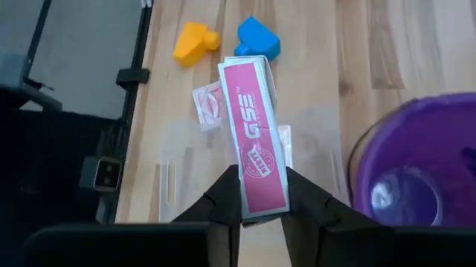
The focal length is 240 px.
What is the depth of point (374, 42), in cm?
34.5
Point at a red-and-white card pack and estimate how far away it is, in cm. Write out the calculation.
Location: (253, 133)
Opposite edges: (233, 142), (279, 135)
Size in pixels = √((279 − 233)² + (142 − 135)²) = 47 px
Actual size ≈ 1.7 cm
Distance from the camera = focal length × actual size / size in pixels = 240 × 1.7 / 47 = 8.7 cm
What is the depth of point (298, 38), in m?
0.37
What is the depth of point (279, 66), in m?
0.37
